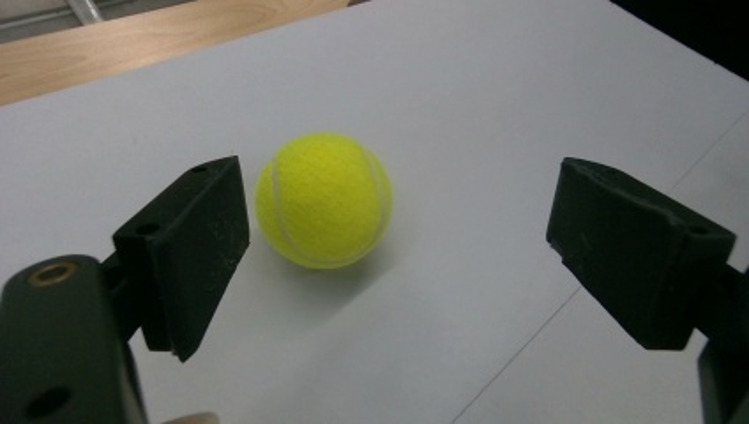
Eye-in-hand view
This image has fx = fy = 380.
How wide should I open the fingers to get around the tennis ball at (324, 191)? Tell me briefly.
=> It's about 6.0 cm across.
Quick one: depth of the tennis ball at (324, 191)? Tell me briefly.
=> Around 16.1 cm.
